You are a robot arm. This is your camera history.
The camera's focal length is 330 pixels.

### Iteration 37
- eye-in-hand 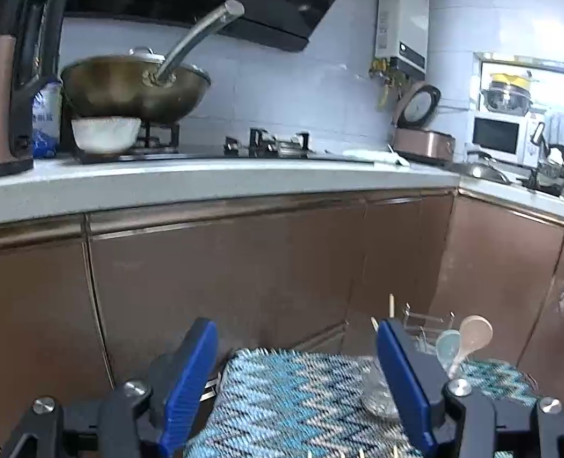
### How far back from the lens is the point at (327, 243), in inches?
Close to 26.1in.


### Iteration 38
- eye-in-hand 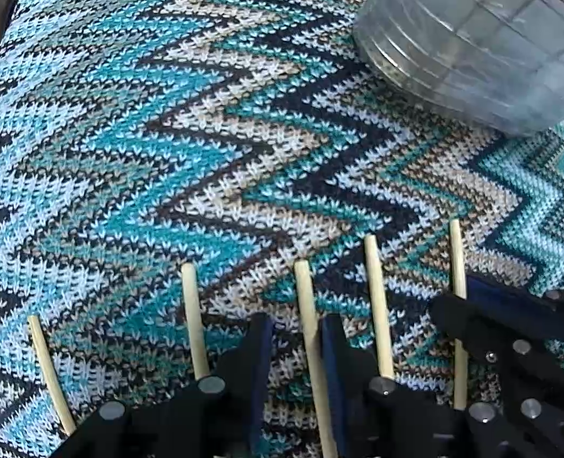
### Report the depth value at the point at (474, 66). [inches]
It's 4.5in away.

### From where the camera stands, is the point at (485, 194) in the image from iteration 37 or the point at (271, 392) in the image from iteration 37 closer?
It looks like the point at (271, 392) in the image from iteration 37 is nearer.

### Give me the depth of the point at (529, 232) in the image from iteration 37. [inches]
About 35.2in.

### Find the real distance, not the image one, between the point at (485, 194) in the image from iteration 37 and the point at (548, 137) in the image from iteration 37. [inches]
They're about 18.0in apart.

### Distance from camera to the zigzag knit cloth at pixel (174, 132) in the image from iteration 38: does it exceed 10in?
no

